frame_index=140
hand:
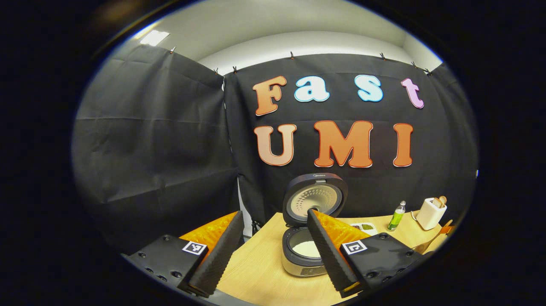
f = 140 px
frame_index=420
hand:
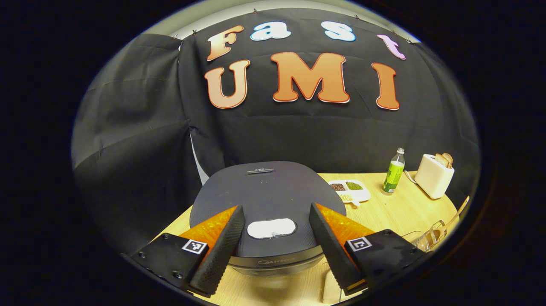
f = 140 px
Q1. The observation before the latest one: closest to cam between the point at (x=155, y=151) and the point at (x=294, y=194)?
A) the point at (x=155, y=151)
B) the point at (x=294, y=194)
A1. B

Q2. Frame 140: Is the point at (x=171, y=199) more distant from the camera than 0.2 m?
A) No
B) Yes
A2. B

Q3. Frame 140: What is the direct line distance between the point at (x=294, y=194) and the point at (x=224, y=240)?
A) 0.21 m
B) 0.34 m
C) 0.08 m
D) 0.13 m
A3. B

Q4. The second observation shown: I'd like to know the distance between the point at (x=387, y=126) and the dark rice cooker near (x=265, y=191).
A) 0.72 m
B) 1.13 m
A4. A

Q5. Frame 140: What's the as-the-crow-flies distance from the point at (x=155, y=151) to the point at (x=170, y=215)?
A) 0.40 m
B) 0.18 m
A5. A

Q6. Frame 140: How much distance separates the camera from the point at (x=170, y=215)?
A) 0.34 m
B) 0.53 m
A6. B

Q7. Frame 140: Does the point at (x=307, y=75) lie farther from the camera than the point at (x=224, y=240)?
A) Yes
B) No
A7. A

